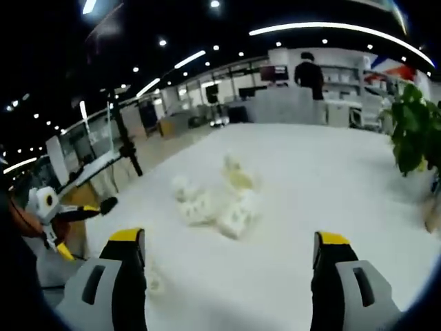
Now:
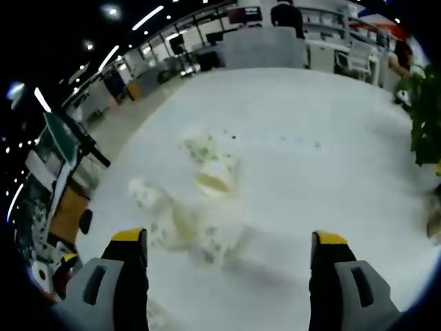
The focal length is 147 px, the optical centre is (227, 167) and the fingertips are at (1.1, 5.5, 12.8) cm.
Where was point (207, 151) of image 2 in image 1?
[237, 166]
